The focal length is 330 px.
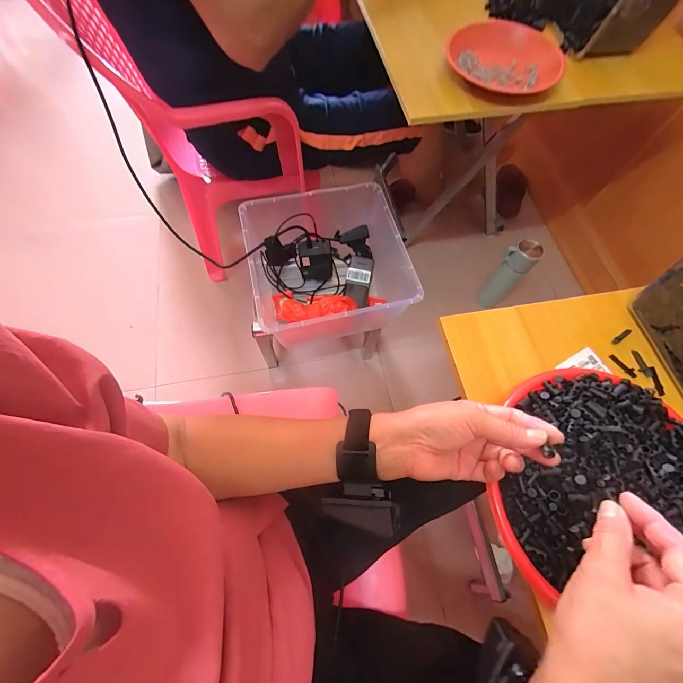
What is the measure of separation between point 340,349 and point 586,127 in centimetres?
111.4

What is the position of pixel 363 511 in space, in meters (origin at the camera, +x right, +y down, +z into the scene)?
(0.019, 0.147, 0.288)

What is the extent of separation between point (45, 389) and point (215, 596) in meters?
0.17

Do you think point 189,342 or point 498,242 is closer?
point 498,242

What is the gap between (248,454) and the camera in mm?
305

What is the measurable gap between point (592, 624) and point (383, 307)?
0.46 meters

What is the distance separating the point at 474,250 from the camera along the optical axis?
118.2cm

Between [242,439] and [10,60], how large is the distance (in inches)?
91.35

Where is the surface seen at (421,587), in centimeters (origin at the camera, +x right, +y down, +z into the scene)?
(17.7, 54.6, 73.6)

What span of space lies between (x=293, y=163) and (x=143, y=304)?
3.070 feet

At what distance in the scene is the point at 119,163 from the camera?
61.37 inches

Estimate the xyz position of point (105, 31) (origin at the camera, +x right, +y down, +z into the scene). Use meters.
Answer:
(-0.383, -0.504, 0.539)

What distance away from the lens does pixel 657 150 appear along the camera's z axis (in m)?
0.83

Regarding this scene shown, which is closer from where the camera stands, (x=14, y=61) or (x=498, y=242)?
(x=498, y=242)

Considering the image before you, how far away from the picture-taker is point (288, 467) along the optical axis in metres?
0.30

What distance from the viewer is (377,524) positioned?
28.1 centimetres

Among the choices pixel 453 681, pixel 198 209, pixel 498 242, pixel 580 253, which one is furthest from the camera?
pixel 498 242

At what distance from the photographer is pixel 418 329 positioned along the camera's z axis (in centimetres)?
97.3

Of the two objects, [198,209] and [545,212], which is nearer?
[198,209]

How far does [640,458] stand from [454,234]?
1.14m

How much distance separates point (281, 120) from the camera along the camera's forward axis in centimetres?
60.2

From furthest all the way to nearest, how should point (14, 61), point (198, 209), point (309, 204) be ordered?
point (14, 61), point (198, 209), point (309, 204)

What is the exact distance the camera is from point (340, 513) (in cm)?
29.8
